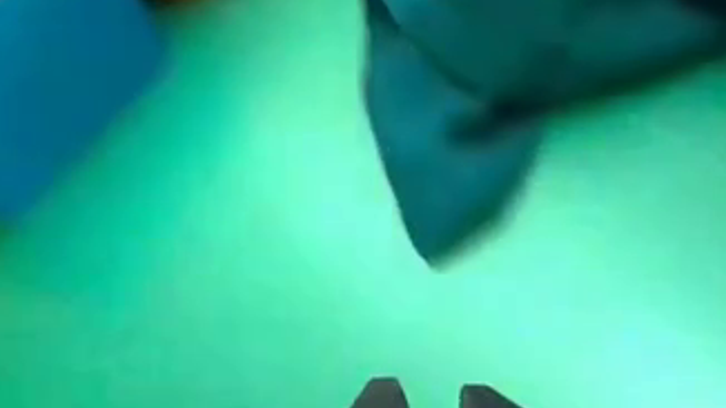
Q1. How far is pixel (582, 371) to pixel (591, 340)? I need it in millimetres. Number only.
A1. 7

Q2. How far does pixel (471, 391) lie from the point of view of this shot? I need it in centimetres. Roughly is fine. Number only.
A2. 10

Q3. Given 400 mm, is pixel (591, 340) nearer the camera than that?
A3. yes

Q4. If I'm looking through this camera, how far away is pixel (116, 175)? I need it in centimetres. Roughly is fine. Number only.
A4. 29

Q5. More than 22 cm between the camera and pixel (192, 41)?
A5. yes

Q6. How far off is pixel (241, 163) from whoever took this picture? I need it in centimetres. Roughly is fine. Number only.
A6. 25

